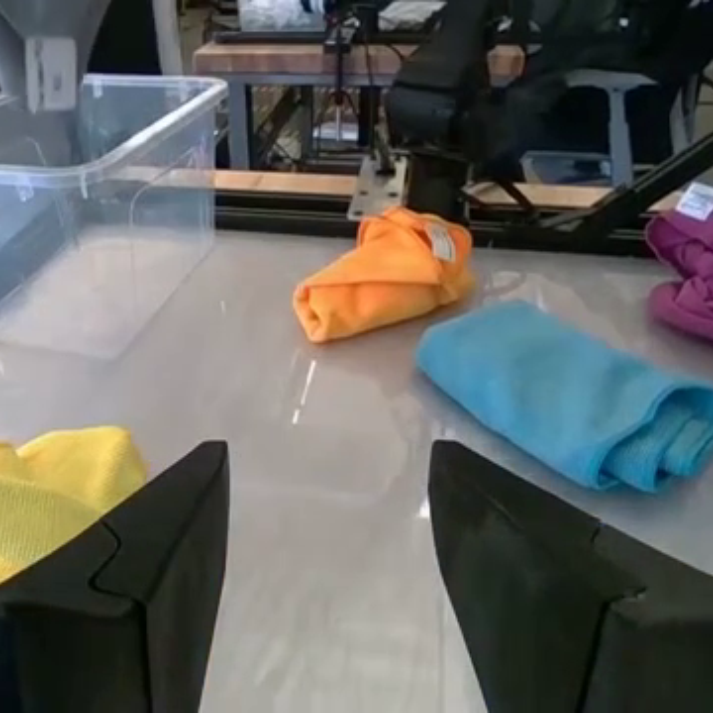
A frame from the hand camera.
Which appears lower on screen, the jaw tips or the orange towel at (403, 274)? The jaw tips.
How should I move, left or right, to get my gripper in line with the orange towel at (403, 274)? Right.
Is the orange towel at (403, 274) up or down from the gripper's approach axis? Down.
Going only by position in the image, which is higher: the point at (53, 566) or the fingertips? The fingertips.
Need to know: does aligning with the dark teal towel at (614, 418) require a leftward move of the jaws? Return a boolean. False
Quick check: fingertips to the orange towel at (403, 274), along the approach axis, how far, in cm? Around 37.0 cm.
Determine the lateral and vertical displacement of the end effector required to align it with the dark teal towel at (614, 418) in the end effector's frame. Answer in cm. 17.6 cm to the right, 9.5 cm down.
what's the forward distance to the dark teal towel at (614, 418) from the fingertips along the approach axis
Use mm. Around 226 mm.
